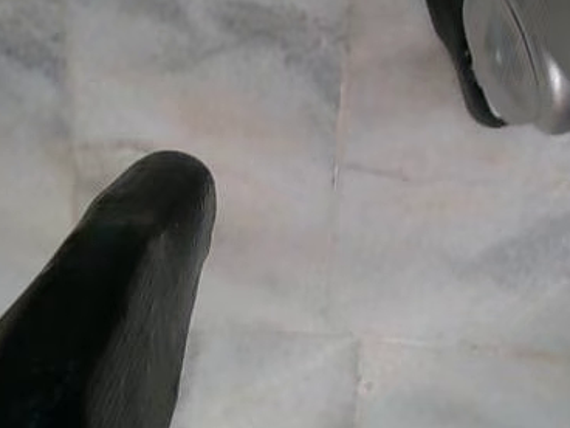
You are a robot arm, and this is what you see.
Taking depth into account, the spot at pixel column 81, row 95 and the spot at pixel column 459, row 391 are 19.3 in apart.
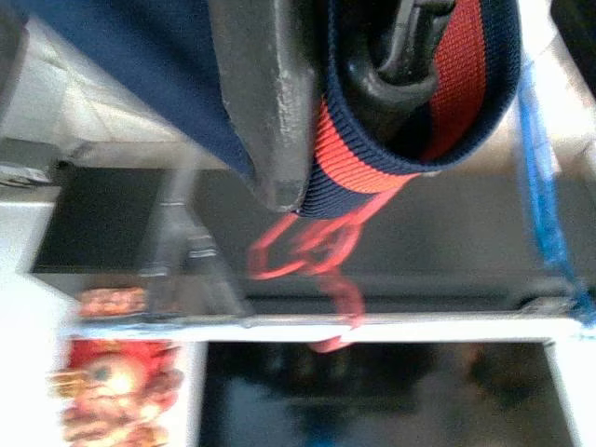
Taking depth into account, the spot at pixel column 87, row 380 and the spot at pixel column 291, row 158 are 43.0 in apart.
